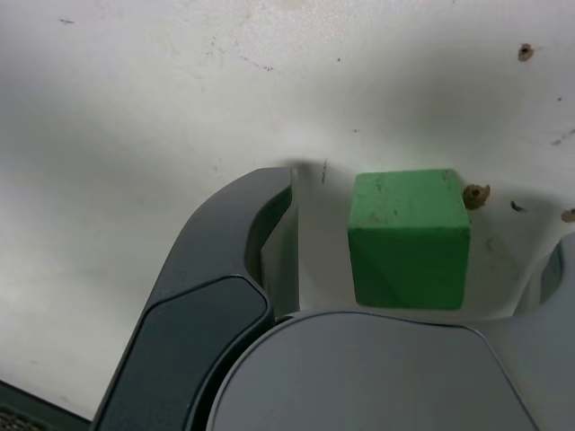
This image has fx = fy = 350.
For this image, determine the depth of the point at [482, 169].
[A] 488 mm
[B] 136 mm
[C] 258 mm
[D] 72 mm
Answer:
[B] 136 mm
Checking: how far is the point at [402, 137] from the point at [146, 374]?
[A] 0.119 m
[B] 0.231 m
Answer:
[A] 0.119 m
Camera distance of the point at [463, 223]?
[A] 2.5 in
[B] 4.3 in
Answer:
[B] 4.3 in
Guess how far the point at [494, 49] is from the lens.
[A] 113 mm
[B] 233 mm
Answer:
[A] 113 mm
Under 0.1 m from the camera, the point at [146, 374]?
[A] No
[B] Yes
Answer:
[B] Yes
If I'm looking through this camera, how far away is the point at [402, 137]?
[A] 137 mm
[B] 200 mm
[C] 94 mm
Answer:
[A] 137 mm
